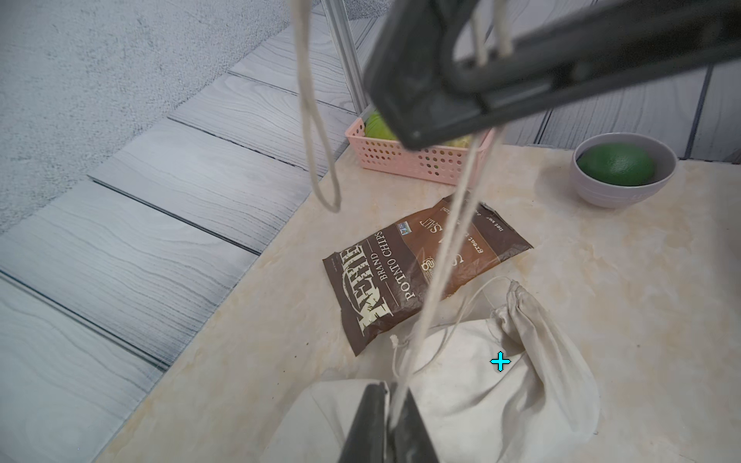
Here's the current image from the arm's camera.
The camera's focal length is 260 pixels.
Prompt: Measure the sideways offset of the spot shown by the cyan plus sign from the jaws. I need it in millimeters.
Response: right: 113

